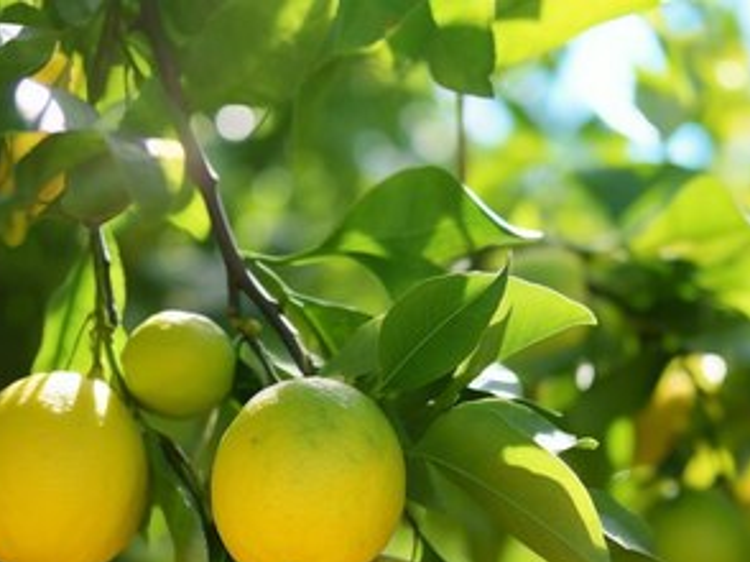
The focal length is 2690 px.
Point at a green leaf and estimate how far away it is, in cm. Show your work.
Location: (417, 228)
Endpoints: (294, 256), (536, 233)
Size in the image = sqrt((536 - 294)**2 + (256 - 233)**2) = 243 px
Real size ~ 9.2 cm
Distance = focal length * real size / size in the image = 2690 * 9.2 / 243 = 101.8 cm
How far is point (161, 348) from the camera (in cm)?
91.5
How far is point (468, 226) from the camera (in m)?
0.997
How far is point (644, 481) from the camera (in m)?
1.170
